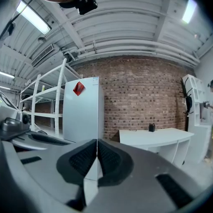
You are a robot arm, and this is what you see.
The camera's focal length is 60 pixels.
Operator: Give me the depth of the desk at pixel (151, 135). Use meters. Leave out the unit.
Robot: 0.82
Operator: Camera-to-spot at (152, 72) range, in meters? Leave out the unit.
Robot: 1.24
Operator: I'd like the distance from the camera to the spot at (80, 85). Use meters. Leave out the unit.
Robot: 0.73
